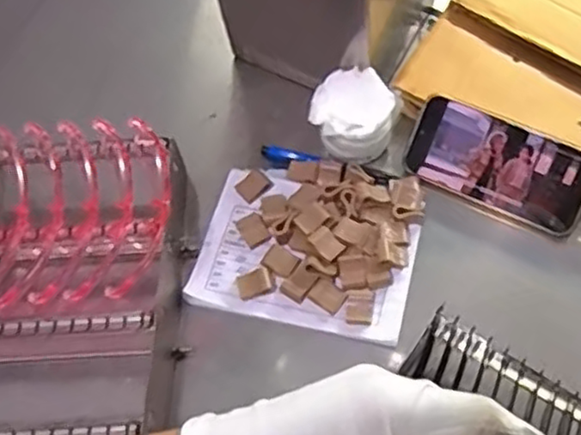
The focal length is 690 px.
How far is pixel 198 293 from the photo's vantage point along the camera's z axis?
564 mm

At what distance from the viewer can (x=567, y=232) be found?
56.4cm

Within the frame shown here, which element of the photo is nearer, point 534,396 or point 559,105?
point 534,396

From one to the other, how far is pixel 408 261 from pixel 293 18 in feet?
0.822

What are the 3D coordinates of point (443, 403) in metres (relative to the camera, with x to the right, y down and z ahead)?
(0.061, 0.074, 0.270)

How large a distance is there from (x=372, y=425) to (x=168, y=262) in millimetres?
317

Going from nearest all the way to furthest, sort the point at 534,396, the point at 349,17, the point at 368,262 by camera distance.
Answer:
the point at 534,396 < the point at 368,262 < the point at 349,17

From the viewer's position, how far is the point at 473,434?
0.270 metres

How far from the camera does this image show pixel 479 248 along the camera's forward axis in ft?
1.935

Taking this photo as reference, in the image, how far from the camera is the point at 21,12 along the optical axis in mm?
739

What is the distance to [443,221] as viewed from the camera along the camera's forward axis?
593 mm

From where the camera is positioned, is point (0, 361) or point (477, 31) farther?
point (477, 31)

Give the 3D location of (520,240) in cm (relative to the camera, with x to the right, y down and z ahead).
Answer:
(20.0, 2.0, 58.1)

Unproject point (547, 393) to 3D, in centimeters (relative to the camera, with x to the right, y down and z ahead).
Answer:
(19.5, 13.5, 50.7)

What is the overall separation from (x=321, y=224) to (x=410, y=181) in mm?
91

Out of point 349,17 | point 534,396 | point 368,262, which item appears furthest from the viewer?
point 349,17

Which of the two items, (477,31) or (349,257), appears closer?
(349,257)

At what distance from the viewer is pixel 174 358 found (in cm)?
54.3

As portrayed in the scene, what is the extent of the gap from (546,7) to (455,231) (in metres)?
0.226

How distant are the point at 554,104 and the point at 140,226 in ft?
1.211

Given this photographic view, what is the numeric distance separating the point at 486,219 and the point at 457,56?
0.158 m

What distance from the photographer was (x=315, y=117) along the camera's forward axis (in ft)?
1.917

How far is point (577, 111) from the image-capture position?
588 mm
